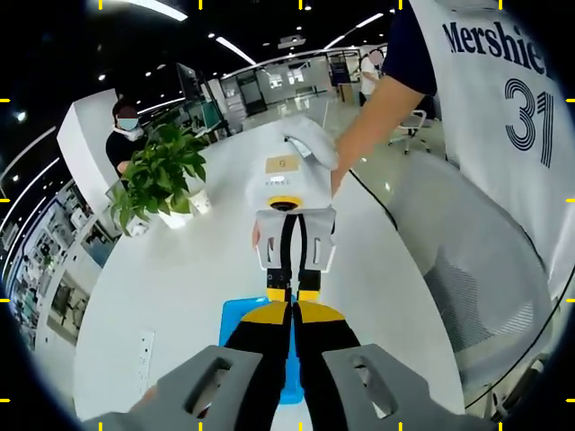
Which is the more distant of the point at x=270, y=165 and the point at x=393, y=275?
point at x=393, y=275
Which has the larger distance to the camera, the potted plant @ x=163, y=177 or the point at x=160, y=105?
point at x=160, y=105
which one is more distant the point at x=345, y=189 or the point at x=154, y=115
point at x=154, y=115
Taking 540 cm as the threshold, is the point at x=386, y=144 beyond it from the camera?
No.
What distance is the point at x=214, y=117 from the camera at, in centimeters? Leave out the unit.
146.3
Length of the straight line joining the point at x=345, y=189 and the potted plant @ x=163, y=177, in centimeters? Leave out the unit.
49.7
